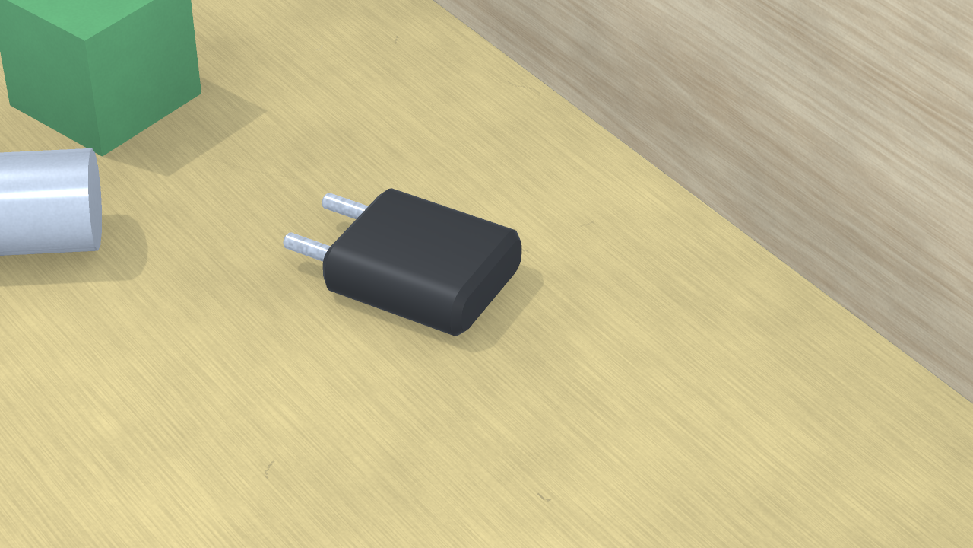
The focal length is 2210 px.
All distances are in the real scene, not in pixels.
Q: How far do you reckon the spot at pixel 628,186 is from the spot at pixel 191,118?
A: 5.0 inches
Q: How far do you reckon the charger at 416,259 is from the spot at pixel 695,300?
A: 2.9 inches
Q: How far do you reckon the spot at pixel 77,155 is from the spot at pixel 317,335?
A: 3.1 inches
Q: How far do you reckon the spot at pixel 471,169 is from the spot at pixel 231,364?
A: 3.9 inches
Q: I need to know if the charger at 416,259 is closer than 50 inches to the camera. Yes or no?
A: yes
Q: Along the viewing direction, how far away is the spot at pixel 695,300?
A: 22.4 inches
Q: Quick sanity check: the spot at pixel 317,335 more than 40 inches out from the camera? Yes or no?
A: no
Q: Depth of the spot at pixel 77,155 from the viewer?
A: 22.6 inches
